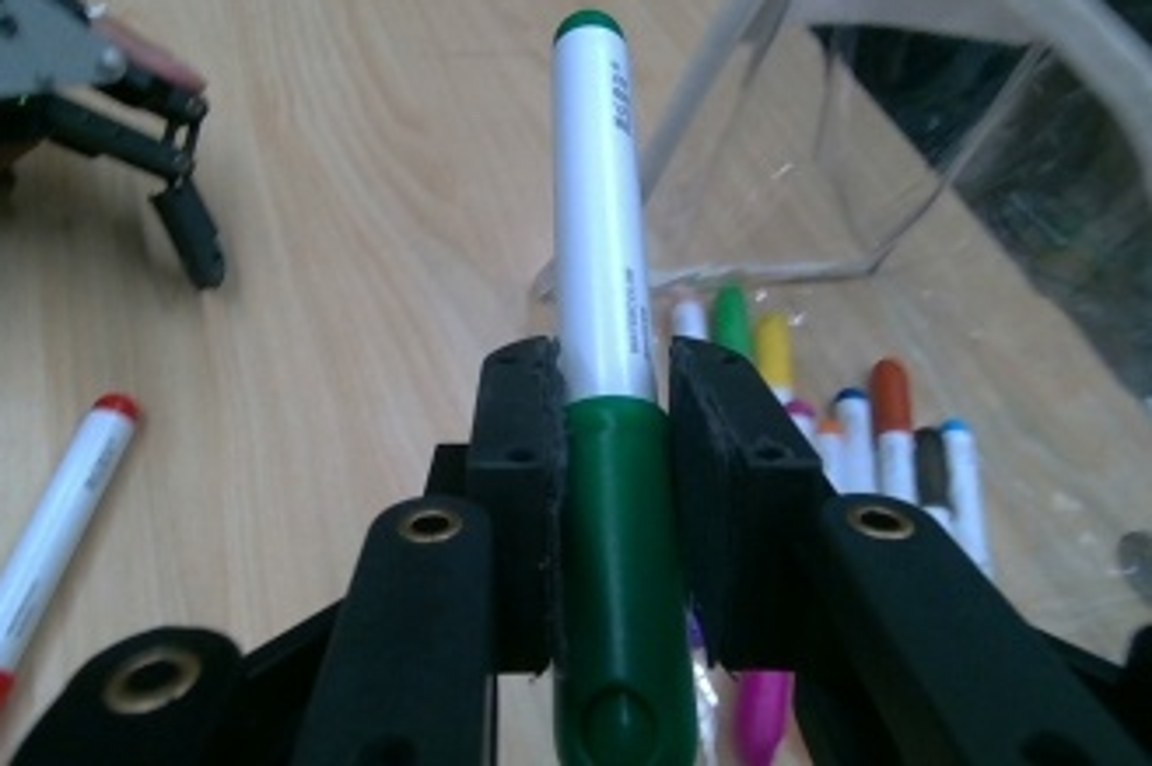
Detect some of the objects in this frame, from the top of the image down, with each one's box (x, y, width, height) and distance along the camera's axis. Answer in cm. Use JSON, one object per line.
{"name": "yellow marker", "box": [753, 315, 42, 91], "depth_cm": 35.0}
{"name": "red marker", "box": [868, 357, 49, 147], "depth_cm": 35.5}
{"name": "blue marker", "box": [833, 388, 42, 105], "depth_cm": 33.7}
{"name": "orange marker", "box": [812, 420, 35, 73], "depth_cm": 32.4}
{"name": "blue marker", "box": [942, 420, 49, 157], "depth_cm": 34.3}
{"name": "magenta marker", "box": [735, 672, 60, 94], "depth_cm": 24.5}

